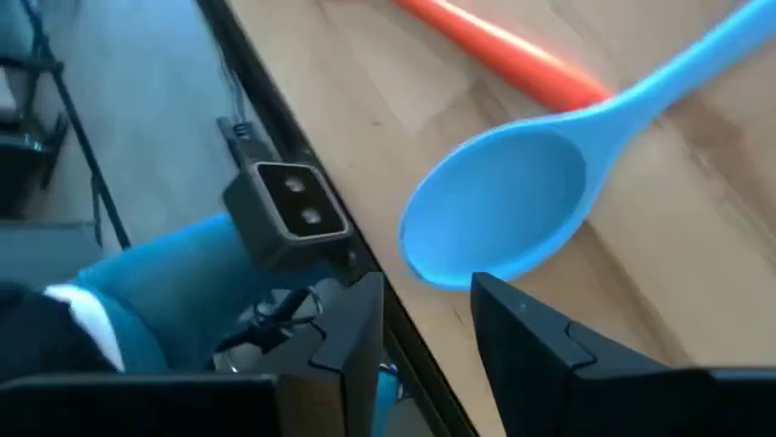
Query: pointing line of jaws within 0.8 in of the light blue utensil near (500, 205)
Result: No.
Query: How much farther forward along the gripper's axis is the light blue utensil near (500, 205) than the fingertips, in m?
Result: 0.063
